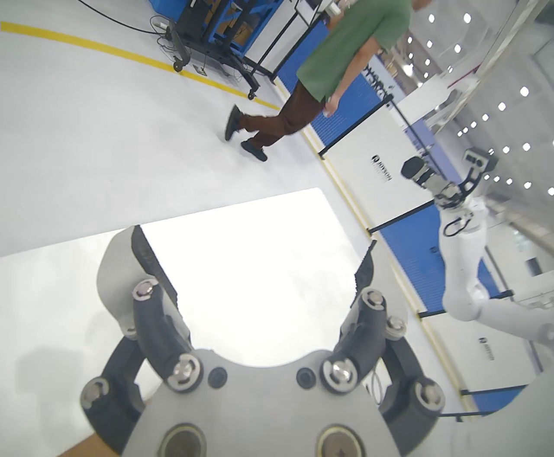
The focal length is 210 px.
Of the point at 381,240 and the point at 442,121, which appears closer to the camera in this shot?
the point at 381,240

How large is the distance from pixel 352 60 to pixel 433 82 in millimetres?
3653

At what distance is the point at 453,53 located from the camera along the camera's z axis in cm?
312.9

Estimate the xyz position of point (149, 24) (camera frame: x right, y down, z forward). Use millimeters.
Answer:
(-1060, -1906, 1732)

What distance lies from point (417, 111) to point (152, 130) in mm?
4400

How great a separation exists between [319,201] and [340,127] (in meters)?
2.713

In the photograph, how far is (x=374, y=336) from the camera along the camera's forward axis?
7.1cm

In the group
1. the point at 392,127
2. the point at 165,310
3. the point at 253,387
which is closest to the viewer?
the point at 253,387

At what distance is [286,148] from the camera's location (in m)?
2.492

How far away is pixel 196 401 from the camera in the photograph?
5.2cm

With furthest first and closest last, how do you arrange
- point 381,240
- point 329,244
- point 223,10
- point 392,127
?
point 381,240 > point 392,127 > point 223,10 > point 329,244

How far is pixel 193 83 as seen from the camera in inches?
69.33

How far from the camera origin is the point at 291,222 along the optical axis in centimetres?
63.1

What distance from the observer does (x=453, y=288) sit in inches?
24.51

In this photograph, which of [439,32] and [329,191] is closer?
[329,191]

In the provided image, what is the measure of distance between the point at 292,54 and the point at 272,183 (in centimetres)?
260.0

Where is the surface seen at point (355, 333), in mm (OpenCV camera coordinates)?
(32, 36, 72)

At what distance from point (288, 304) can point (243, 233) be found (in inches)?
7.48

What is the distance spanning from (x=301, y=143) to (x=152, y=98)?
204.3 centimetres

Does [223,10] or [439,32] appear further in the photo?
[439,32]

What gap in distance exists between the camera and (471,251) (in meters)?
0.555

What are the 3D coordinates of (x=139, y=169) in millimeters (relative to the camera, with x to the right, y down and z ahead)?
(-652, -323, 1053)

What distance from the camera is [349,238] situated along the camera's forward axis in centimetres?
260.6
